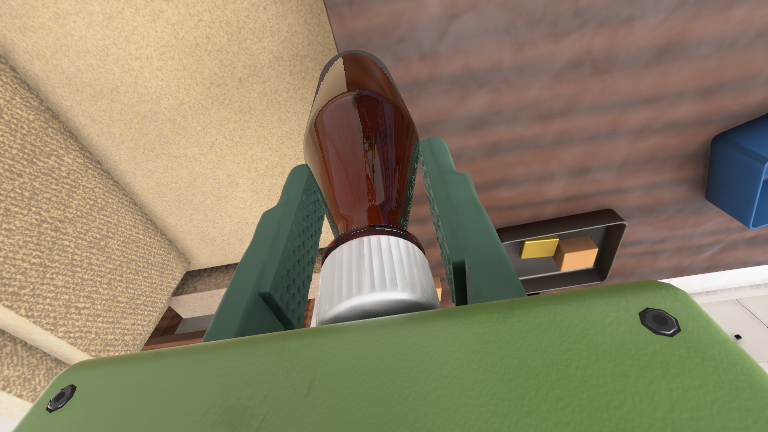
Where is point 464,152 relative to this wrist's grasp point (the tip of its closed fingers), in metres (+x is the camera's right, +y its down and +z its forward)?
(0.111, -0.056, 0.240)

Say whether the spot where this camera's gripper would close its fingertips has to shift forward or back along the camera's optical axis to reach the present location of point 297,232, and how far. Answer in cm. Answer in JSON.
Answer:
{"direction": "back", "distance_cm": 4.2}

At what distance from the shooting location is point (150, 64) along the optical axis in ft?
1.696

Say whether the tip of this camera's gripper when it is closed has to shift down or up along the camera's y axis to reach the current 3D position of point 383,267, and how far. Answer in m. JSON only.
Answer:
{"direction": "down", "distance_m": 0.036}

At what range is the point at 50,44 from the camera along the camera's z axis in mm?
495

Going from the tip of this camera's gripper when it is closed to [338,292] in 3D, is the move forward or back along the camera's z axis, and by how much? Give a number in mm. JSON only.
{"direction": "back", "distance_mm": 89}

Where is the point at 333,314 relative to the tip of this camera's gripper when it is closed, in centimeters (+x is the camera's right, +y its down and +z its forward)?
(-0.2, 4.4, -9.1)

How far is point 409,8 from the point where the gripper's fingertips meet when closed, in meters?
0.228

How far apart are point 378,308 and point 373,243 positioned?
1.4 cm

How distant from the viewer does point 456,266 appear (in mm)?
73

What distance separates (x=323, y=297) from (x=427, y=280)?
21 mm

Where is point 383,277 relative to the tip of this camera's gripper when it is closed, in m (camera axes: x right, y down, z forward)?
(0.007, 0.038, -0.089)

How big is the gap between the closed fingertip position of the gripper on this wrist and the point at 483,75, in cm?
25.2

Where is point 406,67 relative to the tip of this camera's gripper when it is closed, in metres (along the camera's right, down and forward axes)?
(0.031, -0.134, 0.176)

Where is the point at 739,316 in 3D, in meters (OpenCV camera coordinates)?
(2.087, 0.590, 1.734)

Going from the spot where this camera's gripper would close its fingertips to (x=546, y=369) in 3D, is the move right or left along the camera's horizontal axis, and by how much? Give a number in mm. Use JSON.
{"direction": "right", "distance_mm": 28}

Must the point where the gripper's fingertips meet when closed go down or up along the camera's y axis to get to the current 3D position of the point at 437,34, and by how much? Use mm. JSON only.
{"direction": "up", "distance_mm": 159}

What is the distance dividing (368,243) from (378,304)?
0.045 ft

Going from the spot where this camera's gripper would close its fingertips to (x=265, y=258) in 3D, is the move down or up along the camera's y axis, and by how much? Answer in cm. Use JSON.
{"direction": "down", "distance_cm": 3.9}

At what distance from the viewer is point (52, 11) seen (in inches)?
18.39
